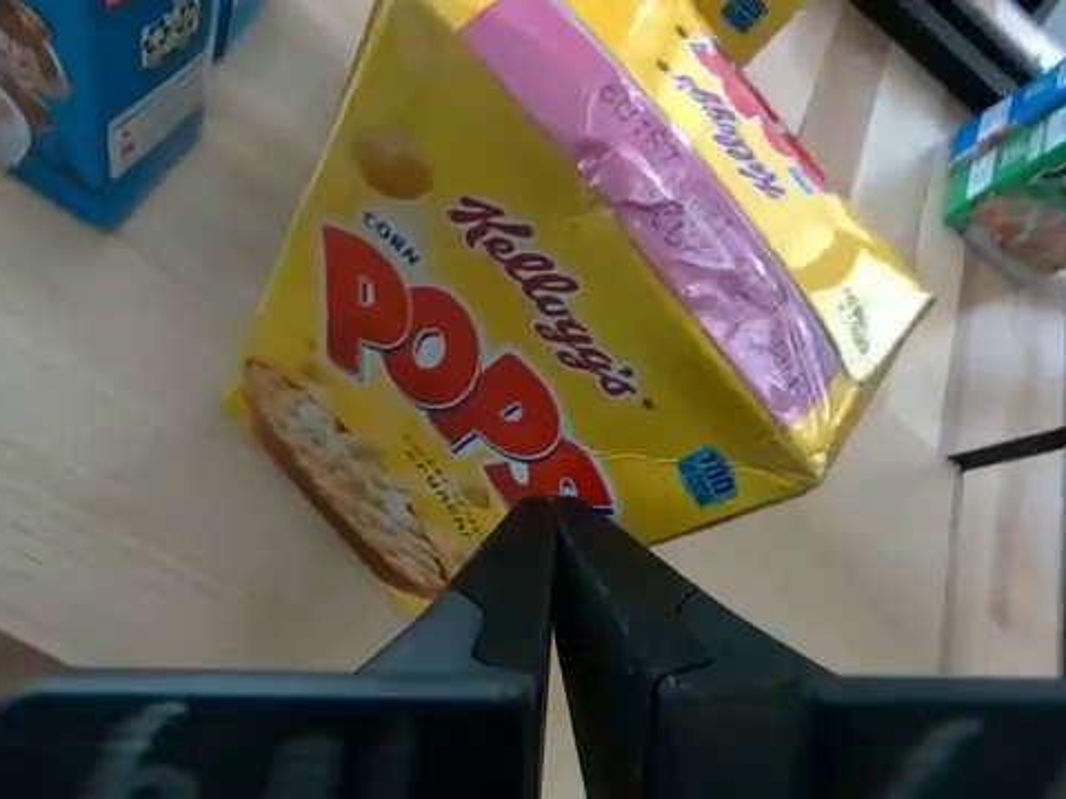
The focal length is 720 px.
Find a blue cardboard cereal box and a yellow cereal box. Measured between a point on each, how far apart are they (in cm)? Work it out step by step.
Blue cardboard cereal box: pixel (54, 85), depth ≈ 13.7 cm
Yellow cereal box: pixel (587, 311), depth ≈ 8.4 cm
Offset across the image ≈ 10.8 cm
Depth offset = 13.7 − 8.4 = 5.3 cm
Straight-line distance = √(offset across the image² + depth offset²) = √(10.8² + 5.3²) = 12.0 cm
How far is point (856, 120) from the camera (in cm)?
42.8
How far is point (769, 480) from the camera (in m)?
0.08
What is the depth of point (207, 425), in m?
0.17
